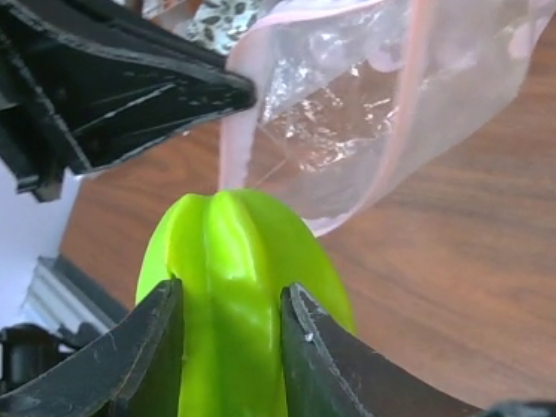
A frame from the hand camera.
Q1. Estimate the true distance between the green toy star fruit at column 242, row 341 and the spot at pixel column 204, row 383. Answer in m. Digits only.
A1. 0.014

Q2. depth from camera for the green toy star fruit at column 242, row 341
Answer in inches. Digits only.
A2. 5.4

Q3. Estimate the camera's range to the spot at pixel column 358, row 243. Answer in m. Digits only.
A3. 0.460

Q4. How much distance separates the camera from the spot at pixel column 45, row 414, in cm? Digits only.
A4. 6.5

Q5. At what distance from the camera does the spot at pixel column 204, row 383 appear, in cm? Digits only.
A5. 13.9

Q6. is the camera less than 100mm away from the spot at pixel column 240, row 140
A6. No.

